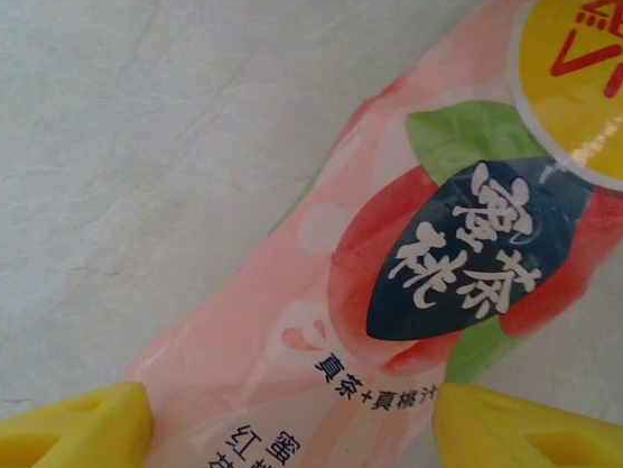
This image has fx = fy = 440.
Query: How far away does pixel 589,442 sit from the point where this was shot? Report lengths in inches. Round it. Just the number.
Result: 3
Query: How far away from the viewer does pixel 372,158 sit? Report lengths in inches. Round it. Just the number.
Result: 4
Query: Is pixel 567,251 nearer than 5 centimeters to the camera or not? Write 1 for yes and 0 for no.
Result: 0
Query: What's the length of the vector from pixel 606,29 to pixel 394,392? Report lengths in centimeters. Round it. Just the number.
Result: 8
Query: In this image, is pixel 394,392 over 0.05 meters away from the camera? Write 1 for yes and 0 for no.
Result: 1
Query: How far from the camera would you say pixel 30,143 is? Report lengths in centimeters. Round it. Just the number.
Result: 20
